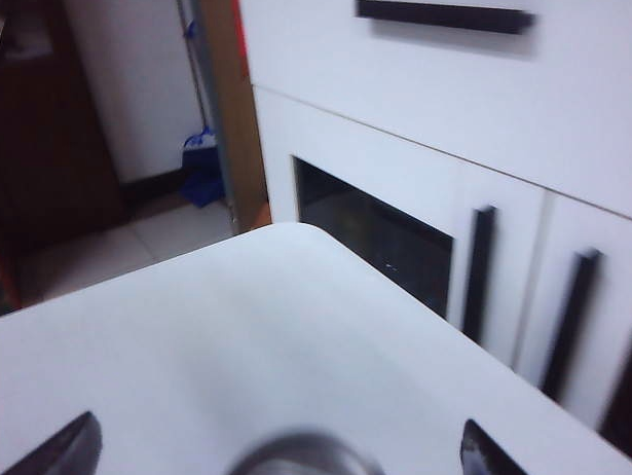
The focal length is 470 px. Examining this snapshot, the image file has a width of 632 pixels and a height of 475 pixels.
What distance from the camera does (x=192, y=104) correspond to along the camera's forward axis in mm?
2221

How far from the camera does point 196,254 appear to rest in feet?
1.555

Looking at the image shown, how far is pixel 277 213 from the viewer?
2.192ft

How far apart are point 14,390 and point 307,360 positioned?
208 millimetres

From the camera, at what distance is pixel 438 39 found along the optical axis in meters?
0.332

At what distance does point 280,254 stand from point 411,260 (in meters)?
0.130

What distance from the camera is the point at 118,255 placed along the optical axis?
1.896 metres

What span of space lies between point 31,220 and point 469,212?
2.084 m

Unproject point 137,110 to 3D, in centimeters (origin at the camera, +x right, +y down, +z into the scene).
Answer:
(-79.3, -56.3, 209.6)

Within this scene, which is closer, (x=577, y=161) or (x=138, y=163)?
(x=577, y=161)

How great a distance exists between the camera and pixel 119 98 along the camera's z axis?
6.682 feet

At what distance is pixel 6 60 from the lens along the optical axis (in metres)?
1.740

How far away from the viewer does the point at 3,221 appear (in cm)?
192.7

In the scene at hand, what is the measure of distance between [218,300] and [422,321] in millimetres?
175

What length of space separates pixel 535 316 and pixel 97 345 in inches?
13.21

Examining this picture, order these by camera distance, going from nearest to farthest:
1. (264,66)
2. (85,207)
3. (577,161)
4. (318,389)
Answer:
(577,161) < (318,389) < (264,66) < (85,207)

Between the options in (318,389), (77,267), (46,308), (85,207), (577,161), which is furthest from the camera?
(85,207)

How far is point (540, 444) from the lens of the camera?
0.901ft

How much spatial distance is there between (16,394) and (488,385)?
326 millimetres

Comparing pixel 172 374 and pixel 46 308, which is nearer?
pixel 172 374

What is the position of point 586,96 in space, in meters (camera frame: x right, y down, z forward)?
(0.152, -0.079, 0.262)

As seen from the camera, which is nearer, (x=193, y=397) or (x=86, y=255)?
(x=193, y=397)

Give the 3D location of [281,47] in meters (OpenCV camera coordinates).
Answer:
(-0.037, -0.204, 0.505)
